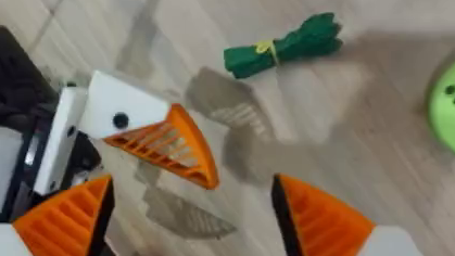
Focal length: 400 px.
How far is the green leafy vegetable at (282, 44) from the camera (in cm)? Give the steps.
Physical size ≈ 9.9 cm
Opposite edges: (224, 61), (340, 29)
Apparent size = √((340 - 224)² + (61 - 29)²) = 120 px
Distance = focal length · physical size / apparent size = 400 · 9.9 / 120 = 33.0 cm
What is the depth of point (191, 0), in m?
0.377
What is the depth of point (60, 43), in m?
0.444
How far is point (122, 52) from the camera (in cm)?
41.9
